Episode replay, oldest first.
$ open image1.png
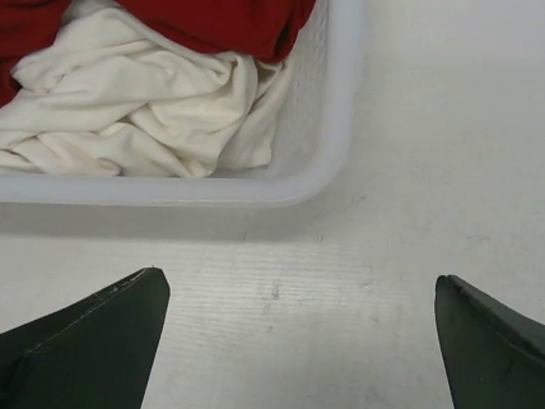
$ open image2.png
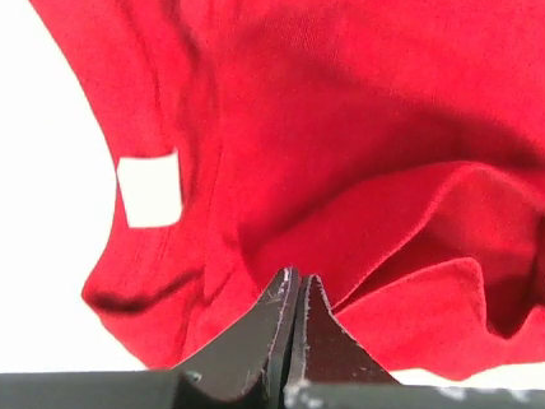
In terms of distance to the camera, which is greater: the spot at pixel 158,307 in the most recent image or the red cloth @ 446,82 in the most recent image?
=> spot at pixel 158,307 in the most recent image
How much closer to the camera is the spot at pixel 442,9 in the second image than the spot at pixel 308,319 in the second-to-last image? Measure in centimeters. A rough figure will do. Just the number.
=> 17
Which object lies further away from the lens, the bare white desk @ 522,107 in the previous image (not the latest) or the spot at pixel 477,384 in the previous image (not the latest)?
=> bare white desk @ 522,107 in the previous image (not the latest)
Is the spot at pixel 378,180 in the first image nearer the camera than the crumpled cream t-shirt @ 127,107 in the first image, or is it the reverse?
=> crumpled cream t-shirt @ 127,107 in the first image
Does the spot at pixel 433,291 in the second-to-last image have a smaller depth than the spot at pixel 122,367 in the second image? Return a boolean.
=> False
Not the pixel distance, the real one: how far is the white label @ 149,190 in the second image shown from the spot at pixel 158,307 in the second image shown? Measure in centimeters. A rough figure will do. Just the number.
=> 7
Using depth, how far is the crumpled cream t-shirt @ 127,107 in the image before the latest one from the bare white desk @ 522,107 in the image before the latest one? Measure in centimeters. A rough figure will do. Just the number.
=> 27
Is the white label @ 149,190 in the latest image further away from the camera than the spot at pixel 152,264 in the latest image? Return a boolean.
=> False
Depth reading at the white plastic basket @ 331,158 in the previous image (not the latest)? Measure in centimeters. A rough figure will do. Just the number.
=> 24
